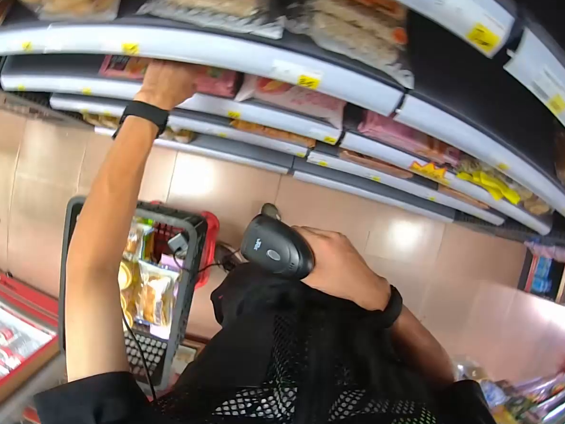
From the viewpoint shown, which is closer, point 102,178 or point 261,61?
point 102,178

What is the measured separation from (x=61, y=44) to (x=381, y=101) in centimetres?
45.3

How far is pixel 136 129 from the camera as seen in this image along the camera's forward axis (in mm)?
314

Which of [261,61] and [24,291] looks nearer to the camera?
[261,61]

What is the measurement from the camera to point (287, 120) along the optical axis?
563 millimetres

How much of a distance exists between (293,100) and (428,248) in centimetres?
137.7

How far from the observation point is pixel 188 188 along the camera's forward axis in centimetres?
135.0

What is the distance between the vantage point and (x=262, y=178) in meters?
1.38

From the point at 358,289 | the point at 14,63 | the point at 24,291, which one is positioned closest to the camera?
the point at 358,289

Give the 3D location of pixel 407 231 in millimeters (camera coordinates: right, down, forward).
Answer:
(721, 112, 1571)

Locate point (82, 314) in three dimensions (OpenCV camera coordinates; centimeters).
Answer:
(-18.3, 10.0, 21.7)

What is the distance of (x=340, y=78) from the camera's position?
12.80 inches

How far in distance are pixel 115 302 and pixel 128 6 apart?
354 mm

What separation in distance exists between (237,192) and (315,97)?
941 millimetres

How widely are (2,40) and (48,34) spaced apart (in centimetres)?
13.1

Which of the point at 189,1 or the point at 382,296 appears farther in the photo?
the point at 382,296

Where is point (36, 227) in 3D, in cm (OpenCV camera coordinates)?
(-137.2, 9.3, 122.6)

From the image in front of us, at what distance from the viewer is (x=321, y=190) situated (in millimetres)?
1464

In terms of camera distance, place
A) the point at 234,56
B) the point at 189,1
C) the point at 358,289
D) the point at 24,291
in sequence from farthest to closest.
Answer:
the point at 24,291 → the point at 358,289 → the point at 234,56 → the point at 189,1

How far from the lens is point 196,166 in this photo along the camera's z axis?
1331 millimetres

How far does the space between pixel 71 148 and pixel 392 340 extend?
5.434 feet

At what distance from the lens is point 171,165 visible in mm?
1289

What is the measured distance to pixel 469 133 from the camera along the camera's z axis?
34.8cm
